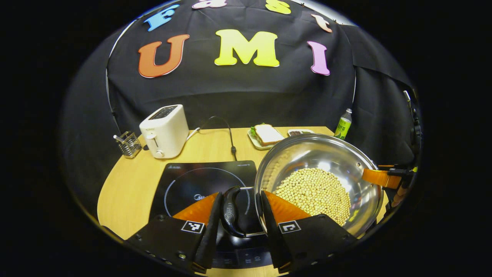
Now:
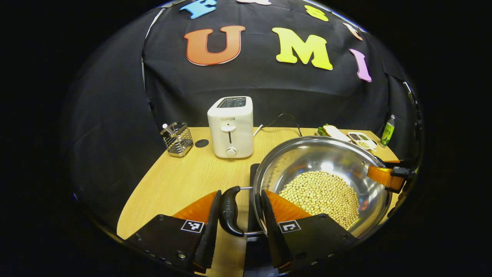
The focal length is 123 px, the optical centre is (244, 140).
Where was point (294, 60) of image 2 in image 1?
[233, 61]
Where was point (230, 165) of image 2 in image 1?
[163, 164]
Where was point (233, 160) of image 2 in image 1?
[164, 160]
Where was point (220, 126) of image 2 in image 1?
[147, 135]
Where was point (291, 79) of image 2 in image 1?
[229, 81]
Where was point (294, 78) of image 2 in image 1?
[234, 80]
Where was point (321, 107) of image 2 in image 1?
[264, 105]
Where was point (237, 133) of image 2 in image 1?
[160, 139]
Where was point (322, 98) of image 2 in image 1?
[264, 97]
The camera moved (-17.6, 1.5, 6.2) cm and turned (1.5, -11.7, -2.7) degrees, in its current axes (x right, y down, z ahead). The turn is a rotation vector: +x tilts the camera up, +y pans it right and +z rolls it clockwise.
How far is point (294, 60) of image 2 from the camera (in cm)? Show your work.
In image 1: (233, 61)
Lens distortion: too large to triangulate
Depth by eye ≈ 44.7 cm
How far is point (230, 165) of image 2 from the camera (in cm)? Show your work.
In image 1: (163, 164)
Lens distortion: too large to triangulate
Depth by eye ≈ 32.5 cm
